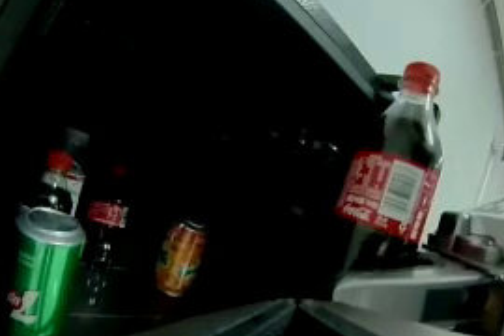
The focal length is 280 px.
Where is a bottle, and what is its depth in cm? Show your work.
Location: (389, 187)
Edges: (355, 158), (436, 180)
Apparent size = √((436 − 355)² + (180 − 158)²) = 84 px
Real size ≈ 5.4 cm
Distance from the camera = focal length × real size ÷ apparent size = 280 × 5.4 ÷ 84 = 18.0 cm
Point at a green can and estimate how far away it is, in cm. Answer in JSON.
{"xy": [53, 238], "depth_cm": 17.8}
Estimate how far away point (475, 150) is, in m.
2.064
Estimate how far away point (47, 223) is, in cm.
18.4
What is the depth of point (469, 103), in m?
1.729
